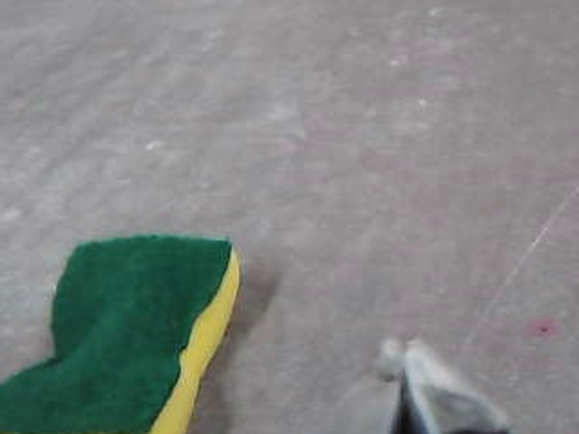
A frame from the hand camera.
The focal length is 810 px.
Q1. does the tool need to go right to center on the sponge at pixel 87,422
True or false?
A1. False

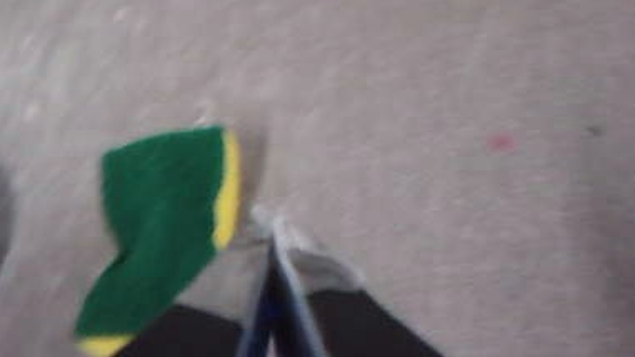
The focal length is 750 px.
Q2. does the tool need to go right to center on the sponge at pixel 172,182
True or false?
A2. False

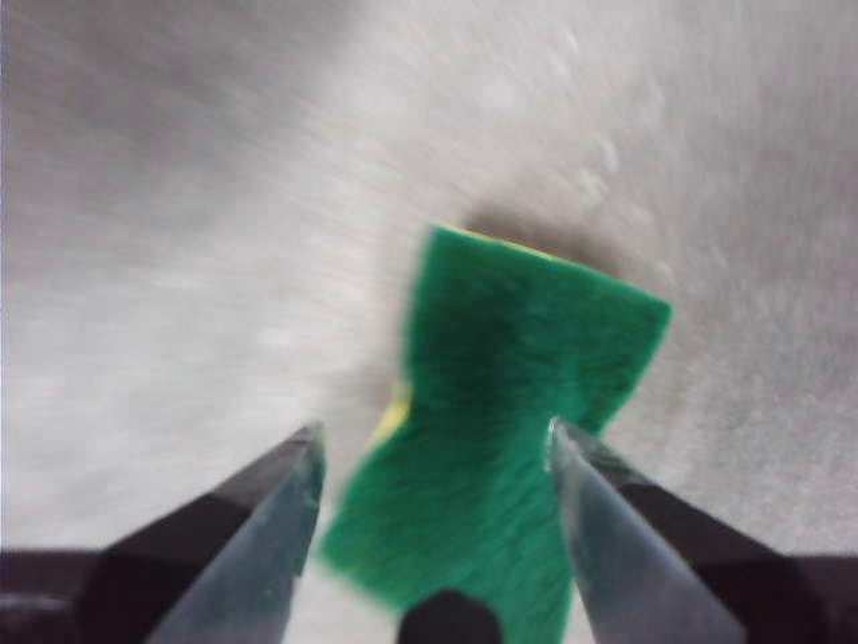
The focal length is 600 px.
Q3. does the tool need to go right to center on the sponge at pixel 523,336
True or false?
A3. True

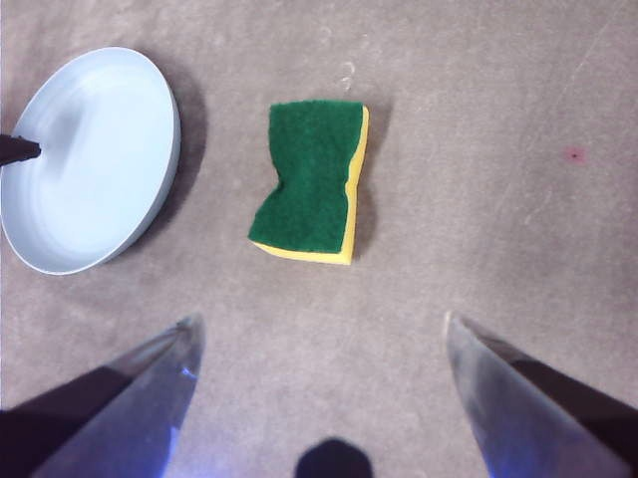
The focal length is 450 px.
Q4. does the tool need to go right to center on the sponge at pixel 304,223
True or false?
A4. False

